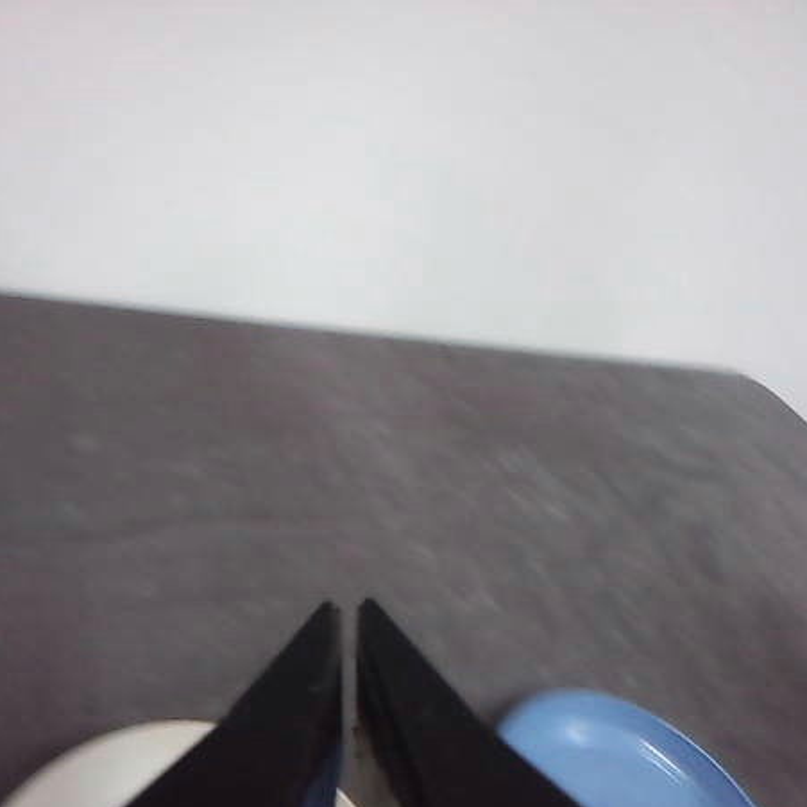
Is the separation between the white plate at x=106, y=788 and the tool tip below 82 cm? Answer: Yes.
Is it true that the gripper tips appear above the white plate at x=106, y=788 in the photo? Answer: Yes.
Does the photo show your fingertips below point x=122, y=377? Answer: Yes.
